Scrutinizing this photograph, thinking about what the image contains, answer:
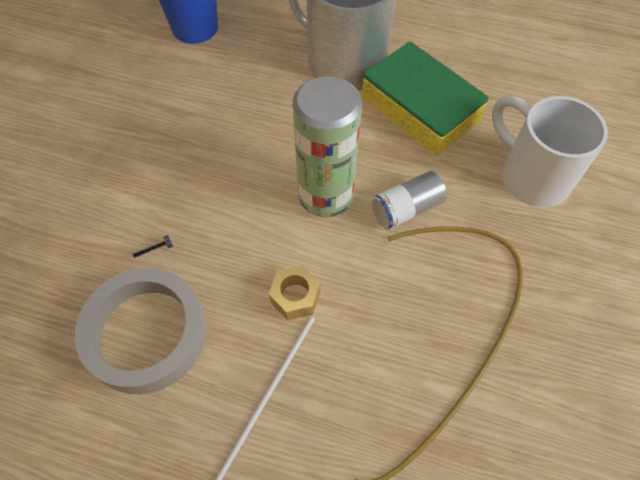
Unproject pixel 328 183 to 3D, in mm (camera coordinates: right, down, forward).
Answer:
(7, -48, 477)

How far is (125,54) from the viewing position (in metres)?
0.64

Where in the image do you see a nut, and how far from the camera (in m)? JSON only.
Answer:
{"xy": [288, 280], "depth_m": 0.486}

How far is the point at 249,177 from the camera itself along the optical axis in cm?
55.3

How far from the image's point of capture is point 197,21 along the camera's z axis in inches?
24.18

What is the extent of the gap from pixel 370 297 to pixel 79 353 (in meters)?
0.24

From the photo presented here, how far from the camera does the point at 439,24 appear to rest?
657 millimetres

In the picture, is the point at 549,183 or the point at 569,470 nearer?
the point at 569,470

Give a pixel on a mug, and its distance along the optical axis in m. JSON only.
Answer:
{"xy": [540, 164], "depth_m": 0.488}

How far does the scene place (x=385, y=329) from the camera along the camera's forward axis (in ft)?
1.57

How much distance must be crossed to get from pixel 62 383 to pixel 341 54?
15.49 inches

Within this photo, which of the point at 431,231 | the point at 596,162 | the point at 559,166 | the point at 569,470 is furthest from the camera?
the point at 596,162

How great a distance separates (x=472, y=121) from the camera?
56.7cm

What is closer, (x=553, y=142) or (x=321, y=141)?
(x=321, y=141)

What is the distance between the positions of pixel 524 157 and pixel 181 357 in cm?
33.9

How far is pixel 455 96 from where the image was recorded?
55.6 cm

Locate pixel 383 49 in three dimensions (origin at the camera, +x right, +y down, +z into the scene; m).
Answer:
(0.065, -0.195, 0.578)

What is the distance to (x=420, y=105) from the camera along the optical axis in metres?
0.55

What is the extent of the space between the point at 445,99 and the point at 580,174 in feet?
0.48
